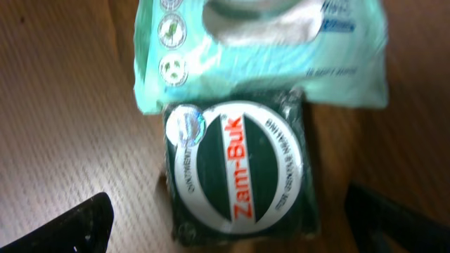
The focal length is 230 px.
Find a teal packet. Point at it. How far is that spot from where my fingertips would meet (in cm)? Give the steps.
Where the fingertips would meet: pixel (222, 209), depth ≈ 9.5 cm
Teal packet: pixel (200, 62), depth ≈ 9.3 cm
Forward = object depth - fingertip depth = 9.3 - 9.5 = -0.2 cm
Right of the fingertips ≈ -0.9 cm
Down from the fingertips ≈ -6.1 cm
Straight-line distance = √(forward² + right² + down²) = √((-0.2)² + (-0.9)² + (-6.1)²) = 6.2 cm
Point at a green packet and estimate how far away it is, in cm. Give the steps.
Position in the image: (240, 176)
Edges: (231, 95), (247, 238)
Span in pixels = √((247 - 231)² + (238 - 95)²) = 144 px
Actual span ≈ 6.1 cm
Distance = focal length · actual span / span in pixels = 230 · 6.1 / 144 = 9.7 cm
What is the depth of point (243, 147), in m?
0.100
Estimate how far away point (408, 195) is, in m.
0.118
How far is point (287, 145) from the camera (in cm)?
9.9
